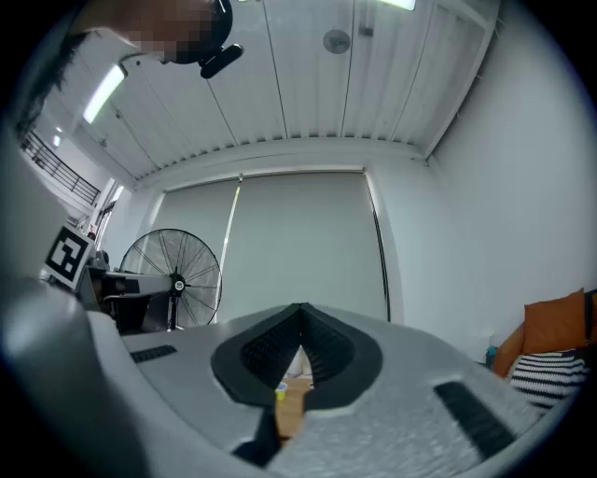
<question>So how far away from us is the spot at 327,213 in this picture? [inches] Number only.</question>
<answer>63.2</answer>
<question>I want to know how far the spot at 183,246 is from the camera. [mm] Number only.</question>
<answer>867</answer>
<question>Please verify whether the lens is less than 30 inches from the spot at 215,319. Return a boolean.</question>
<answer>false</answer>
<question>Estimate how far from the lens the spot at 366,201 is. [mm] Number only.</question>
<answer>1640</answer>
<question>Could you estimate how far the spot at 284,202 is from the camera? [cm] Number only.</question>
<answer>169.6</answer>
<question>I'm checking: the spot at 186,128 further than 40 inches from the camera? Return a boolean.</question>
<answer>true</answer>
